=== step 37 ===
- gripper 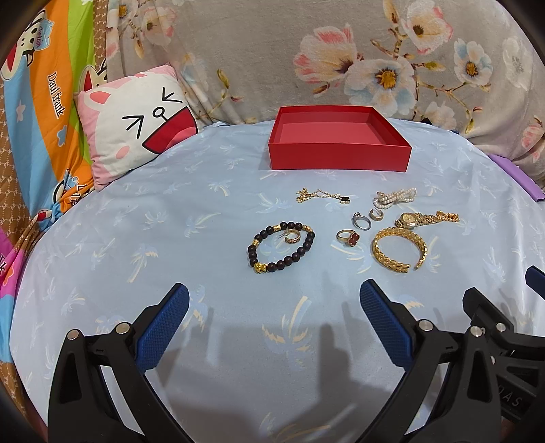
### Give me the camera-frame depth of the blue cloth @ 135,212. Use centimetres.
28.6

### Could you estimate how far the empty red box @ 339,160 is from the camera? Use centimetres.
31.6

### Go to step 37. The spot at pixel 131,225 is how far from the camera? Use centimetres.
26.0

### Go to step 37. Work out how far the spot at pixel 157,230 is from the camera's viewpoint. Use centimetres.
24.3

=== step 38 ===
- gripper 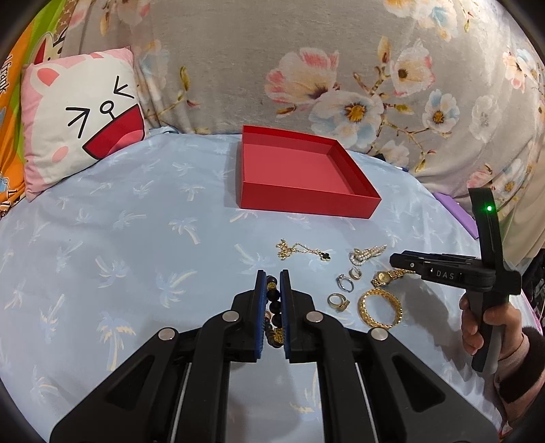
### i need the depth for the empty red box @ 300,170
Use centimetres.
43.6

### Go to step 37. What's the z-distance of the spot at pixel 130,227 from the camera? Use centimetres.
25.4

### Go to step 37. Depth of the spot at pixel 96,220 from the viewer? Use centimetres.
28.5

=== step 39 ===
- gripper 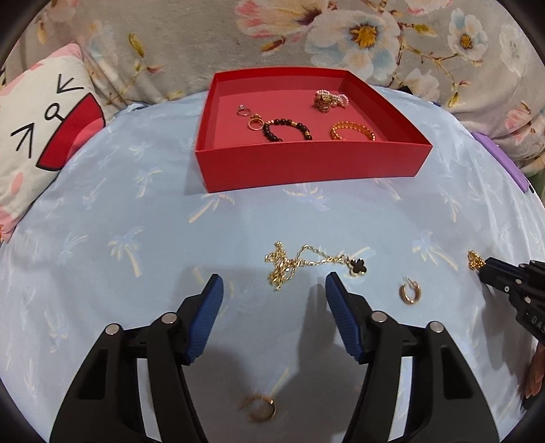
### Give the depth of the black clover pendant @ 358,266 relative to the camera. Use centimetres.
13.8

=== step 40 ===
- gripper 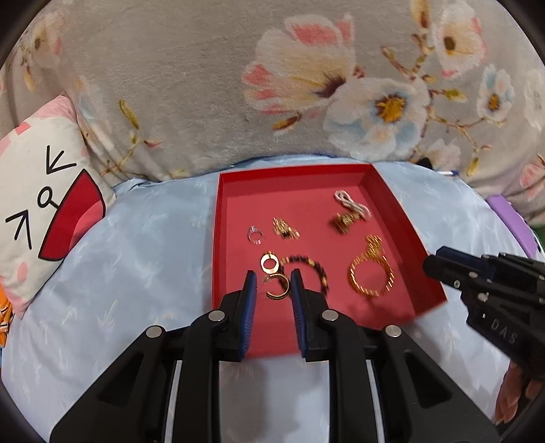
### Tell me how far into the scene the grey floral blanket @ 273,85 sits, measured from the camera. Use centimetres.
27.9

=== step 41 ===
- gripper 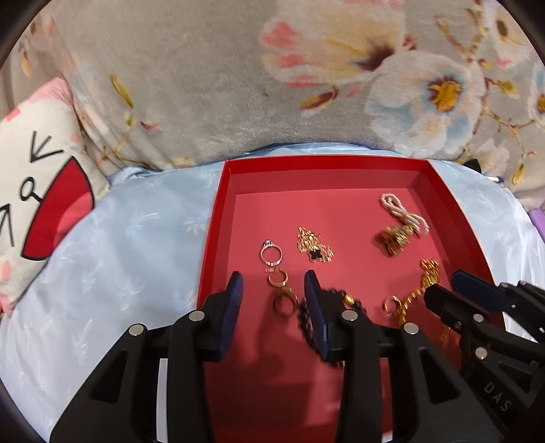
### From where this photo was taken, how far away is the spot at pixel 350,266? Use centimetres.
17.9

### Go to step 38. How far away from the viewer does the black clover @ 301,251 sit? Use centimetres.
26.5

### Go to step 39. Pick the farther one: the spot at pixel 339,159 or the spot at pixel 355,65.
spot at pixel 355,65

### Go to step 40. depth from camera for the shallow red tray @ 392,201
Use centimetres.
26.5

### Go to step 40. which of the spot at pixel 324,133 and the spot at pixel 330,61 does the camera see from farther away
spot at pixel 324,133

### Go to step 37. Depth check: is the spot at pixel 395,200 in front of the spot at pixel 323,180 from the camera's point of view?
Yep

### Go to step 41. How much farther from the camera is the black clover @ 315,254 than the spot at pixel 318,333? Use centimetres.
11.1

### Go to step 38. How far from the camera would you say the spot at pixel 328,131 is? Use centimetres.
56.8

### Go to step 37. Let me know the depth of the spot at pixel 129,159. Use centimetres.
43.1

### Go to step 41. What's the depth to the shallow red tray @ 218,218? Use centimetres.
17.2

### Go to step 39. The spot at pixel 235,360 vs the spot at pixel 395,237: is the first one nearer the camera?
Yep

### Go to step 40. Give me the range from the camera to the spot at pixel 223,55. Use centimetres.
23.2

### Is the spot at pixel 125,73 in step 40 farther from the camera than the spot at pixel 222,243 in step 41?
Yep

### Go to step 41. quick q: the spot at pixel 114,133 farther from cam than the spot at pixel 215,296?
Yep

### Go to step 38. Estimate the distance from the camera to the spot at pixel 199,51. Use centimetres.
37.3

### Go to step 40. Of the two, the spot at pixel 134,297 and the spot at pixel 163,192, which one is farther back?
spot at pixel 163,192

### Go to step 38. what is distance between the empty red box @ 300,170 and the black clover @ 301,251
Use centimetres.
22.6

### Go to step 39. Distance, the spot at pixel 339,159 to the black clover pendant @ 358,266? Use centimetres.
9.5

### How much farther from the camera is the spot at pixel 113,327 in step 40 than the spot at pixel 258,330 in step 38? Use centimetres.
11.3

